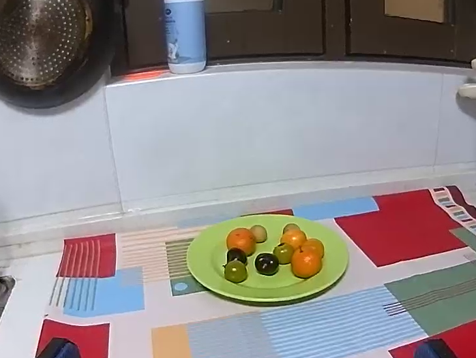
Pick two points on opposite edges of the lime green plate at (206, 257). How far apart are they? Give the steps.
Physical span: about 21.9 cm
Opposite edges: (186, 258), (348, 258)
Span in pixels = 348 - 186 = 162 px
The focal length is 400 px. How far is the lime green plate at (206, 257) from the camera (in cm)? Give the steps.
Distance = focal length * physical span / span in pixels = 400 * 21.9 / 162 = 54.1 cm
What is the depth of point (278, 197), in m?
0.663
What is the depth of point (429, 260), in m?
0.540
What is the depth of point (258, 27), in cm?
60.9
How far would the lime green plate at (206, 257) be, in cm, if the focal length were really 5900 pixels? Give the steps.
Distance = focal length * physical span / span in pixels = 5900 * 21.9 / 162 = 797.6 cm
